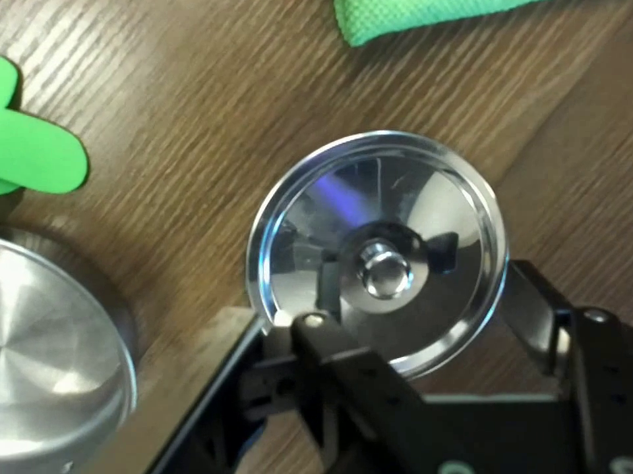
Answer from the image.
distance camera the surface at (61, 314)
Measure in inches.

Estimated at 6.8 inches.

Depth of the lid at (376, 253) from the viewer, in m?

0.166 meters, roughly.

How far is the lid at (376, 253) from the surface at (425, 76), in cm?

Around 6.3 centimeters.

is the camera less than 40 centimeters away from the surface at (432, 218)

Yes.

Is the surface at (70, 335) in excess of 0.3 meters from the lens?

No.

